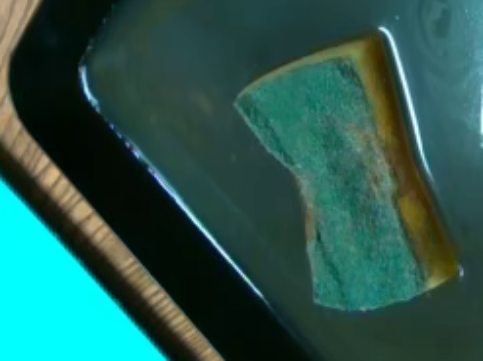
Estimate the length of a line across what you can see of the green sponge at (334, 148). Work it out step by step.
Actual size ≈ 9.3 cm
Edges: (305, 57), (385, 304)
Size in pixels = √((385 - 305)² + (304 - 57)²) = 260 px
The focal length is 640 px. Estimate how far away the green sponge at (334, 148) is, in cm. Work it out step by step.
Depth = focal length × actual size / size in pixels = 640 × 9.3 / 260 = 22.9 cm
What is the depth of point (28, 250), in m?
0.359
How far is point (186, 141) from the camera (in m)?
0.281
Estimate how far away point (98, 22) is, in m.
0.272
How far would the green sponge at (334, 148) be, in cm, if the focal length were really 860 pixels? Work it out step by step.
Depth = focal length × actual size / size in pixels = 860 × 9.3 / 260 = 30.8 cm
